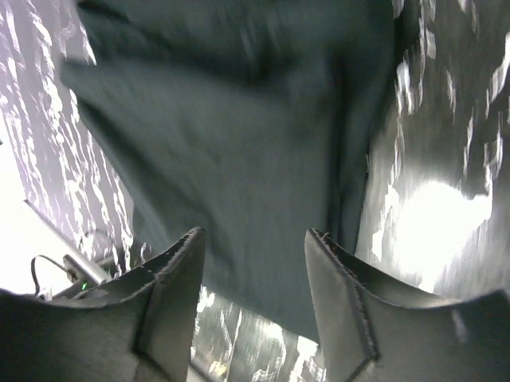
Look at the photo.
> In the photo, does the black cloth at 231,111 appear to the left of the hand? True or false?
true
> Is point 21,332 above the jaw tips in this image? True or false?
false
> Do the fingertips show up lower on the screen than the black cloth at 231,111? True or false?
true
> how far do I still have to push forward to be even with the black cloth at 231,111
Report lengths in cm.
9.5 cm
